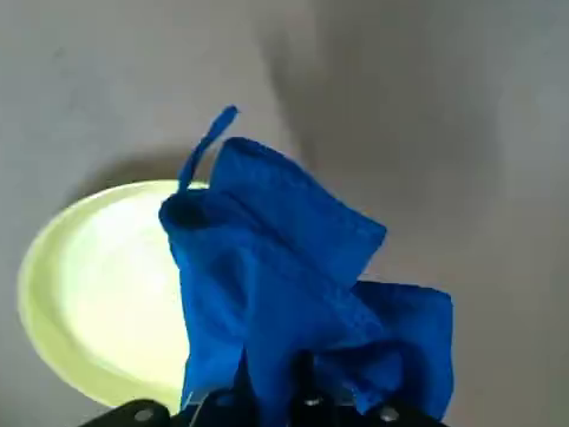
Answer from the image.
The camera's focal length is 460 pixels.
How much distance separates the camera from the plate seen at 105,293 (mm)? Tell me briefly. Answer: It's roughly 289 millimeters from the lens.
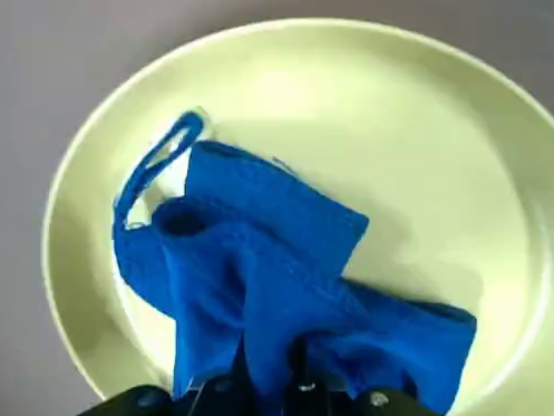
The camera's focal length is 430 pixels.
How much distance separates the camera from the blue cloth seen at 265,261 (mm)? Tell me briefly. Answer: It's roughly 124 millimeters from the lens.
